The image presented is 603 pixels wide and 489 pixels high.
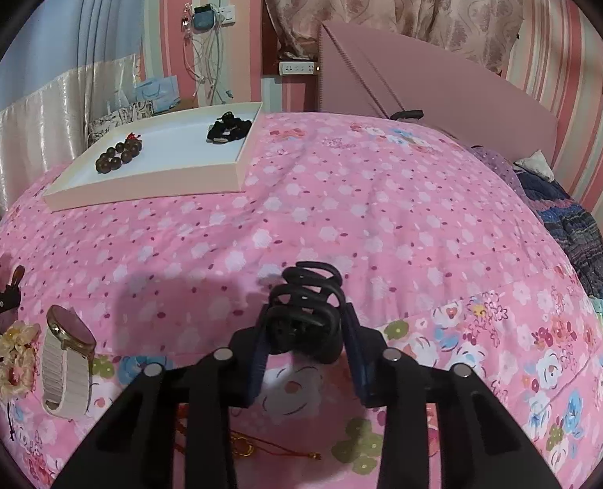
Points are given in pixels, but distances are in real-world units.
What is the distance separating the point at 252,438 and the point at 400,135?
434 mm

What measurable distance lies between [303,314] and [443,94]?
4.082 feet

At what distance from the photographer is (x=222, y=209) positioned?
212mm

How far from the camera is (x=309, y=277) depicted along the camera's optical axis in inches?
4.41

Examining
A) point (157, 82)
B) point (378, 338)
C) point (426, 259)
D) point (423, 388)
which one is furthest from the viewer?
point (157, 82)

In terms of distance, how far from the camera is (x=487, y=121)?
3.006 ft

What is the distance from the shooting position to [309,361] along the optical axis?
122 millimetres

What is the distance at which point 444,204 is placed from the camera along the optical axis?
224 mm

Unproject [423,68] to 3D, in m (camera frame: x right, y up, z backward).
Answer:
(0.543, 0.797, -0.763)

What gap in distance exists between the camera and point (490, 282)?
155 millimetres

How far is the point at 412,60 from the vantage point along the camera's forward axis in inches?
29.17

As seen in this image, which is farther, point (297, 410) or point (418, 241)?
point (418, 241)

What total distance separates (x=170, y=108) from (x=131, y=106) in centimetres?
20.2

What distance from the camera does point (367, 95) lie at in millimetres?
827

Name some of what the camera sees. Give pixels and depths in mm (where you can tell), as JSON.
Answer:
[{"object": "red-and-gold cord charm", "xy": [263, 447]}, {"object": "pink headboard", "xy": [442, 92], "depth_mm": 829}, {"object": "cream fabric flower", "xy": [15, 357]}]

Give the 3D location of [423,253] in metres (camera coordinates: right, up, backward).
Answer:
(0.098, -0.007, -0.177)

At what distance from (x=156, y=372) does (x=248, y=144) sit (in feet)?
0.823

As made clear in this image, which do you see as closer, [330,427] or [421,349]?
[330,427]
